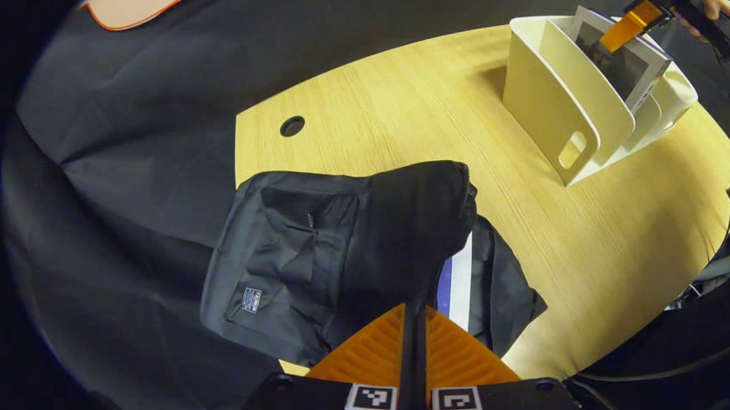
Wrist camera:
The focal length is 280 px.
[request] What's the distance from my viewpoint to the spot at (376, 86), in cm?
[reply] 57.3 centimetres.
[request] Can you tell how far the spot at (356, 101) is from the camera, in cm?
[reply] 57.1 centimetres.
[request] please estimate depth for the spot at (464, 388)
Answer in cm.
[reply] 6.4 centimetres.
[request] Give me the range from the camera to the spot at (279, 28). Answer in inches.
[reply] 17.5 inches.
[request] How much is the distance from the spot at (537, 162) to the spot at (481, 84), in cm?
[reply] 23.6 centimetres.
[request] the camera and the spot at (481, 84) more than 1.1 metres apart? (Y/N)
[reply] N.
